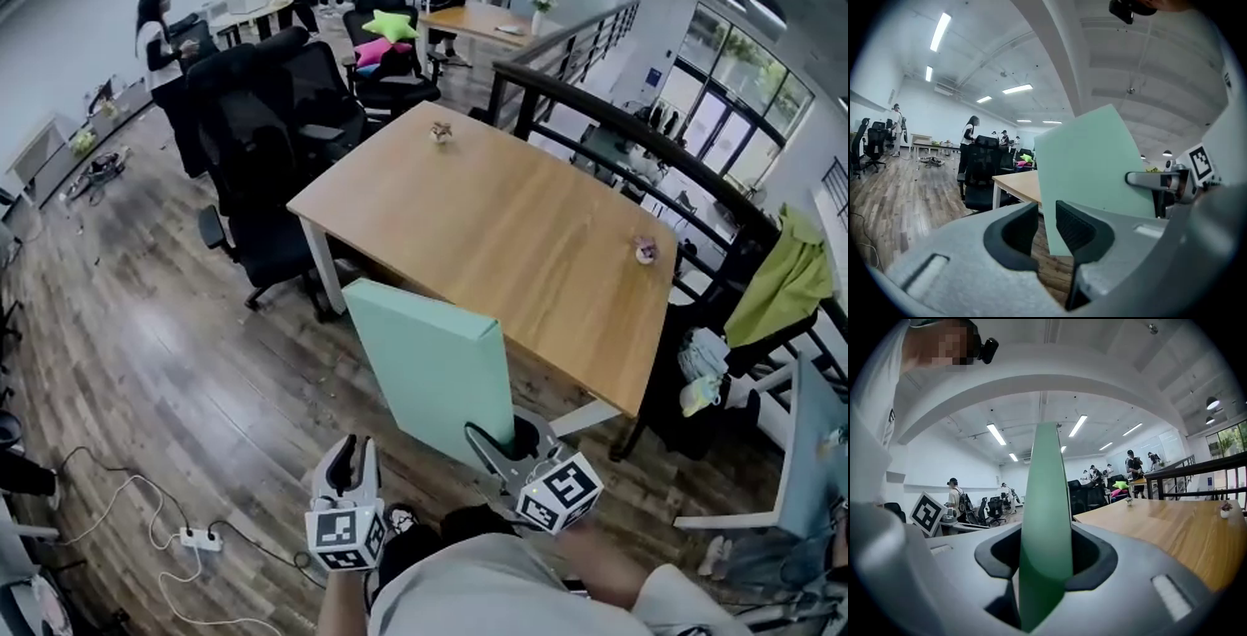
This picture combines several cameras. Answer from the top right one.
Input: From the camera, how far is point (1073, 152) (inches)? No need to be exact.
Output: Approx. 8 in.
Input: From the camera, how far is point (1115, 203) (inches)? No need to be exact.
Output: Approx. 6 in.
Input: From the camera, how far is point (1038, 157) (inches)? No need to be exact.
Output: Approx. 9 in.
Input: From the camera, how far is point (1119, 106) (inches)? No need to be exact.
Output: Approx. 122 in.
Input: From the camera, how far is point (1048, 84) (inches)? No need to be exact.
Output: Approx. 120 in.
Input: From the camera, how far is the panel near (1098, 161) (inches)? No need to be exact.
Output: Approx. 7 in.
